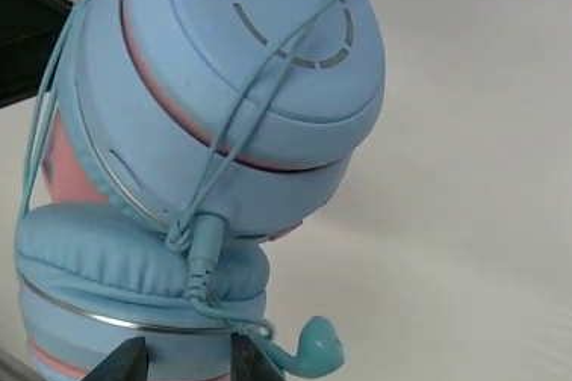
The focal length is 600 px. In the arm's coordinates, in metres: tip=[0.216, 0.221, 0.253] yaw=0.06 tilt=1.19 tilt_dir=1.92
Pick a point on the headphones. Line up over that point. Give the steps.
Headphones: at (214, 74)
Where the gripper would land: (216, 352)
Error right in the image ≈ 0.029 m
Error up in the image ≈ 0.052 m
Image right, in the arm's axes = (cos(yaw), sin(yaw)) = (cos(0.06), sin(0.06)) = (0.998, 0.060)
Image up, in the arm's axes = (-sin(yaw), cos(yaw)) = (-0.060, 0.998)
Move = error right × image right + error up × image up = 0.029 × (0.998, 0.060) + 0.052 × (-0.060, 0.998) = (0.026, 0.054) m
Goal = tip + move = (0.216, 0.221) + (0.026, 0.054) = (0.242, 0.275) m
Distance to move = √(0.026² + 0.054²) = 0.060 m
Already lined up (within 0.02 m)? 0.060 ≥ 0.02, so no
